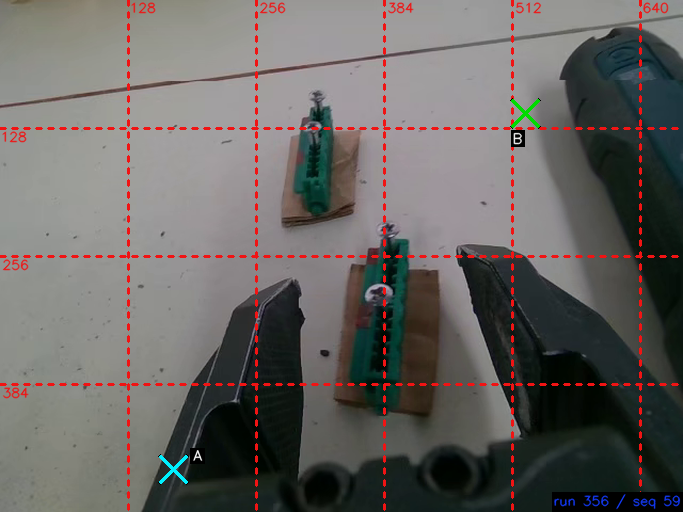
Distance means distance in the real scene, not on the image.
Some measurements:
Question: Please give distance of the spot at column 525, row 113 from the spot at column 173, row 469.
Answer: Approx. 0.171m

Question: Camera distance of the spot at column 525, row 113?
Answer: Approx. 0.167m

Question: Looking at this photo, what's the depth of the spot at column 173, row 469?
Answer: Approx. 0.058m

